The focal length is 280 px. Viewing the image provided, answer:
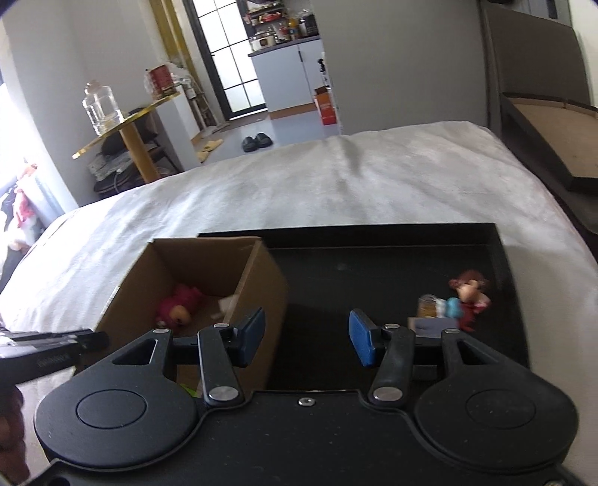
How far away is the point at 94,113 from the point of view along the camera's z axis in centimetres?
70.1

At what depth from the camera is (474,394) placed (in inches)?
1.98

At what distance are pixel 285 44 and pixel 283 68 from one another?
25.9 cm

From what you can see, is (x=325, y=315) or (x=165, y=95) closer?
(x=325, y=315)

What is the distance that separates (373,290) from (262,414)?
0.255m

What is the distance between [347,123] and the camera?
1.485 meters

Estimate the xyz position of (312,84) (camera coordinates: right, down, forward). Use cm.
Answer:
(5.8, -156.0, 238.5)

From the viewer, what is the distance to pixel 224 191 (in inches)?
23.47

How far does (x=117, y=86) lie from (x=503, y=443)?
2.117 m

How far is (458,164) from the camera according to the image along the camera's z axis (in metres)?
0.435

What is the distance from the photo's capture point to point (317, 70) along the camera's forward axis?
89.42 inches

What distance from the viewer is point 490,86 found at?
113.5 cm

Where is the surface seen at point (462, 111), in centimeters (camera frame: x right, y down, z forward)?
(91.5, -78.2, 130.7)

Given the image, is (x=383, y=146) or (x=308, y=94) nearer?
(x=383, y=146)

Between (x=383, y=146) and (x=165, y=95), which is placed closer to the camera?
(x=383, y=146)

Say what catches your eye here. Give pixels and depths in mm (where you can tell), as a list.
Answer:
- red plush toy (176, 307): 283 mm
- brown cardboard box (262, 277): 238 mm
- green block (189, 391)
- black tray (374, 262): 319 mm

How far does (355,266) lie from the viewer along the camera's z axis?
32.3 cm

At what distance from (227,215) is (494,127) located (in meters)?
1.592
